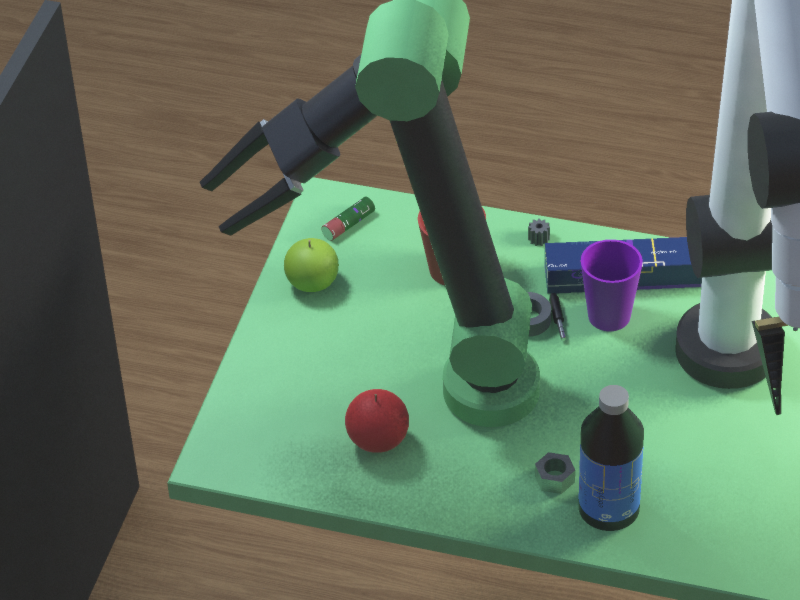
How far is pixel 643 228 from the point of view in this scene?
12.990ft

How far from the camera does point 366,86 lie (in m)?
2.431

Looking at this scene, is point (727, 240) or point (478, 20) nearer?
point (727, 240)

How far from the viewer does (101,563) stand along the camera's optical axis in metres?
3.505

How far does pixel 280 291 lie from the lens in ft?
9.568

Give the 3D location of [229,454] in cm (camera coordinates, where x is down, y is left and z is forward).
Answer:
(17.0, 18.7, 274.2)

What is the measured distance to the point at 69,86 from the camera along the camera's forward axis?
3.056 metres

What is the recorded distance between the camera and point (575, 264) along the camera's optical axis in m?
2.878

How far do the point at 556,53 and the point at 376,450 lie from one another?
1.687 meters

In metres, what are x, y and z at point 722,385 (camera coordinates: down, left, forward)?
(0.095, -0.359, 2.780)

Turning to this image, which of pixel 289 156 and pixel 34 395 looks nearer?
pixel 289 156

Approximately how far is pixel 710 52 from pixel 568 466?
1.715m

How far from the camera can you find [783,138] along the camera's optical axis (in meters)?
2.264

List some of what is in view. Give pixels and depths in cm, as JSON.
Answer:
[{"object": "battery", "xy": [348, 218], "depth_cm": 297.2}, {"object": "gear", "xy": [539, 232], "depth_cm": 294.3}]

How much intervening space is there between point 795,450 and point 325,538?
39.10 inches

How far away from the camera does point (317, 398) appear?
9.175 ft

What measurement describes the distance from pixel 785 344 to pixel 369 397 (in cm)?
49.0
